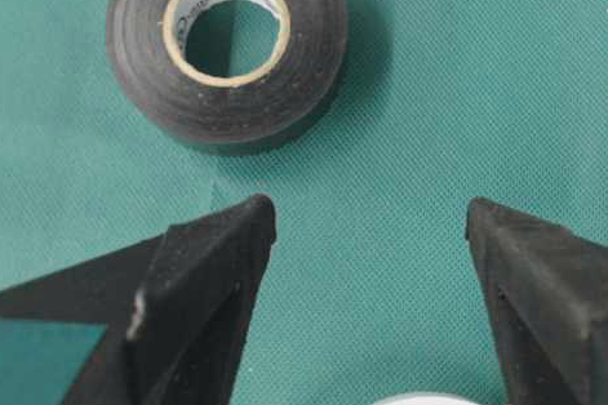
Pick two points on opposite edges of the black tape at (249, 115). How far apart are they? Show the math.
Physical size: about 6.9 cm
Edges: (108, 8), (342, 55)
Size in the image = sqrt((342 - 108)^2 + (55 - 8)^2) = 239 px
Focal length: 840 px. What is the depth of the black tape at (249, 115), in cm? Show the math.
Depth = focal length * physical size / size in the image = 840 * 6.9 / 239 = 24.3 cm
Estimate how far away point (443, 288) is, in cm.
24.9
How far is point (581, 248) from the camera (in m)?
0.119
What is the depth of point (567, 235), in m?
0.127
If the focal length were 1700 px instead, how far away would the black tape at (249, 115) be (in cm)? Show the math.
Depth = focal length * physical size / size in the image = 1700 * 6.9 / 239 = 49.1 cm
